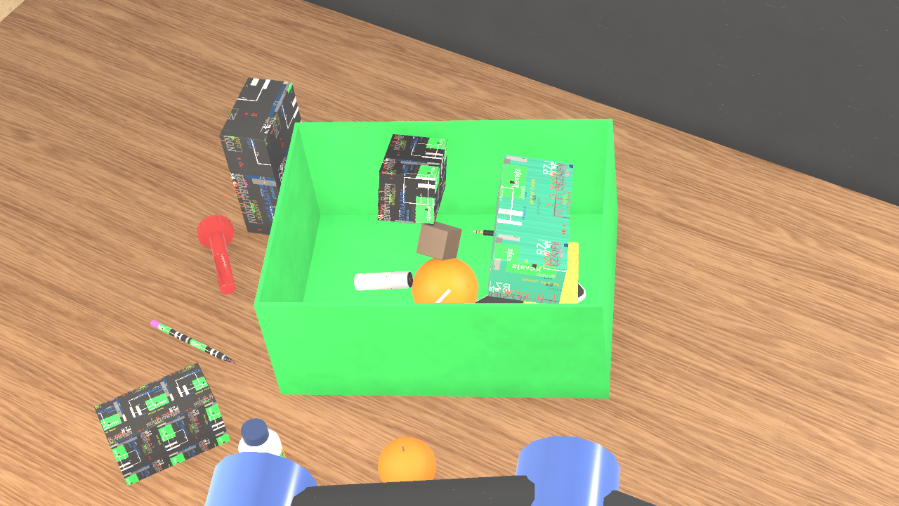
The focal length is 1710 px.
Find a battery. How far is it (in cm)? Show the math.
Pixel: (383, 280)
Edge pixels: (354, 282), (412, 279)
Size in the image = sqrt((412 - 354)^2 + (282 - 279)^2) = 58 px
True size: about 7.5 cm
Distance from the camera = focal length * true size / size in the image = 1710 * 7.5 / 58 = 221.1 cm
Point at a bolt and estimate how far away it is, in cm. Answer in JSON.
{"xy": [218, 240], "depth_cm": 223.0}
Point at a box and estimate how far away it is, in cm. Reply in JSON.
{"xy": [412, 179], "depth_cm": 205.1}
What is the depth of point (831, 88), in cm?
210.7
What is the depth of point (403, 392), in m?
2.064
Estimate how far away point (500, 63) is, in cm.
243.5
